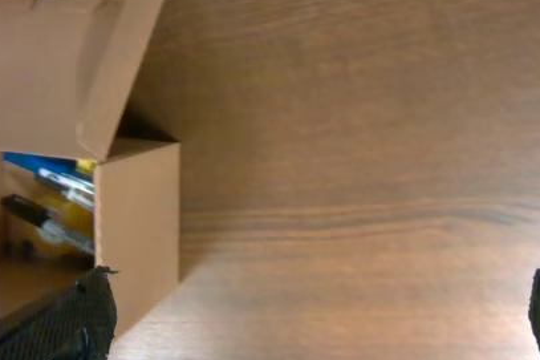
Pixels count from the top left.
What's the fingertip-to-target distance if the target is the box lid? 35.2cm
